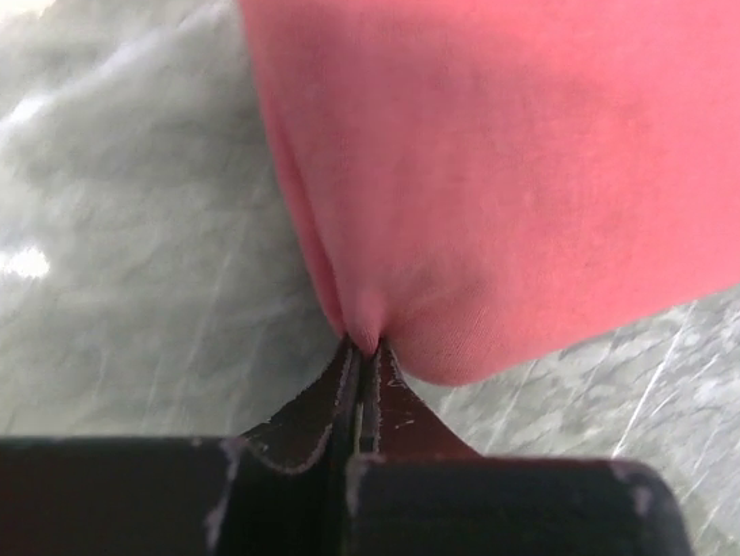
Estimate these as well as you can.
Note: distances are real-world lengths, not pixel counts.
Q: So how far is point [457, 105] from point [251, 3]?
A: 5.5 cm
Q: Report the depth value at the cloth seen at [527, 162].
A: 15.1 cm
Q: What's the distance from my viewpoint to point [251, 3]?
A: 11.2 cm
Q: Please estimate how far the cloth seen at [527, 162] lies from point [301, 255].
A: 7.0 cm
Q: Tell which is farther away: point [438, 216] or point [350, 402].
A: Point [438, 216]
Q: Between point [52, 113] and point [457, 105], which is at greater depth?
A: Point [457, 105]
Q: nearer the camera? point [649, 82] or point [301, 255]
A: Point [301, 255]
